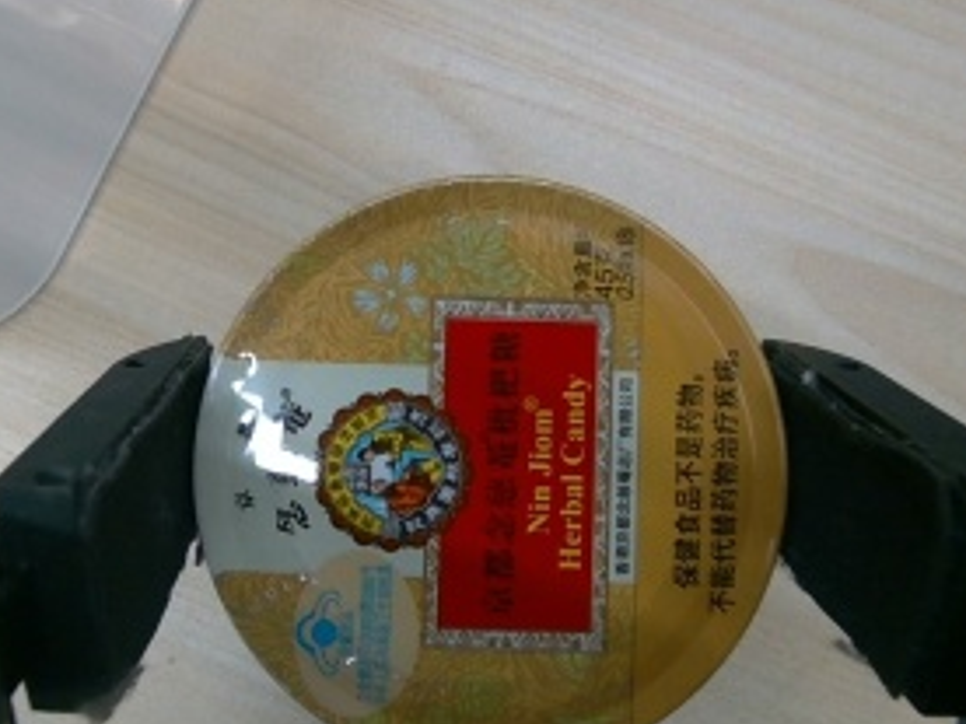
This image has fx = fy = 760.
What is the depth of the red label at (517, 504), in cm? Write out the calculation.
True size: about 3.1 cm
Edges: (515, 627), (522, 320)
Apparent size = sqrt((522 - 515)^2 + (627 - 320)^2) = 307 px
Depth = focal length * true size / apparent size = 760 * 3.1 / 307 = 7.7 cm
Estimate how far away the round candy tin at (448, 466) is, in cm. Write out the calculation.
True size: about 5.9 cm
Edges: (197, 466), (782, 466)
Apparent size = 782 - 197 = 585 px
Depth = focal length * true size / apparent size = 760 * 5.9 / 585 = 7.7 cm
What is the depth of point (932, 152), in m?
0.16
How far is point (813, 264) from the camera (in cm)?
15.3
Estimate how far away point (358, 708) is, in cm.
7.5
